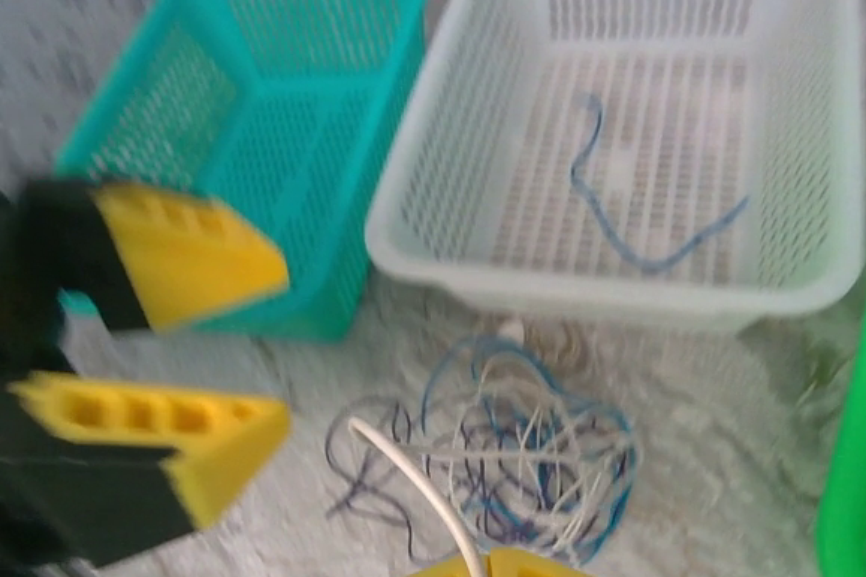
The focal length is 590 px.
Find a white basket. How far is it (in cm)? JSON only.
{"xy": [733, 97], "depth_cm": 46.0}
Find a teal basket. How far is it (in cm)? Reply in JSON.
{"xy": [263, 105], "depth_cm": 58.0}
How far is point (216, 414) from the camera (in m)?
0.16
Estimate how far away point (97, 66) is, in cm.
65.0
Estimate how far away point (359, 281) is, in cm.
44.3
